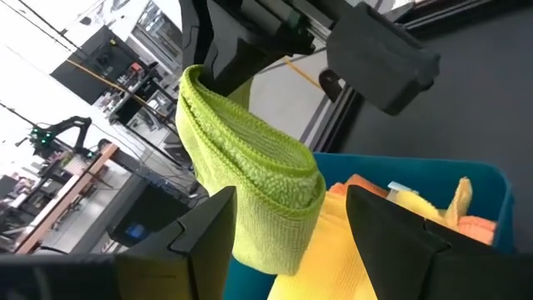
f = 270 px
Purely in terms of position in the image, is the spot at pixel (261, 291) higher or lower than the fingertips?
Lower

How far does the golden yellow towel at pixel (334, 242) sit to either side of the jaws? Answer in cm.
3.5 cm to the right

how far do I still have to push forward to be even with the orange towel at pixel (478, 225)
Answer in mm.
About 7 mm

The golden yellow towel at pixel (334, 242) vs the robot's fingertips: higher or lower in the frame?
Lower

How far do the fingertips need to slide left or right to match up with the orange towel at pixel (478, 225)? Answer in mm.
86 mm to the right

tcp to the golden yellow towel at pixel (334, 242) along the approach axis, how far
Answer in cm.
About 5.7 cm

